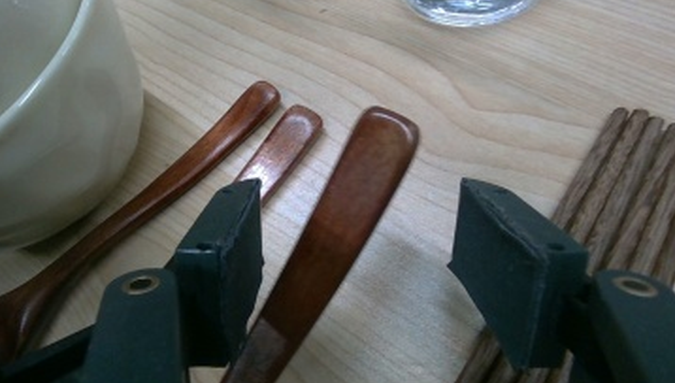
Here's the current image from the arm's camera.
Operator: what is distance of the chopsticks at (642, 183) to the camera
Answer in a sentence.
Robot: The camera sees the chopsticks at (642, 183) at a depth of 12.7 centimeters.
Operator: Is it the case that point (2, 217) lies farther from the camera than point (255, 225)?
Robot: yes
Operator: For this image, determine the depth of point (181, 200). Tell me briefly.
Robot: The camera sees point (181, 200) at a depth of 15.3 centimeters.
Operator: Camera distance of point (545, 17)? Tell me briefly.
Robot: Point (545, 17) lies at roughly 16.4 centimeters from the camera.
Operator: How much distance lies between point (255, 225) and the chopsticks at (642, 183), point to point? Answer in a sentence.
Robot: The straight-line distance between point (255, 225) and the chopsticks at (642, 183) is 11.7 centimeters.
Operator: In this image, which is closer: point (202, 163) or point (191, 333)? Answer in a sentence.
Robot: The nearer to the camera, of point (202, 163) and point (191, 333), is point (191, 333).
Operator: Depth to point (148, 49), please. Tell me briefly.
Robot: The depth at point (148, 49) is 19.6 centimeters.
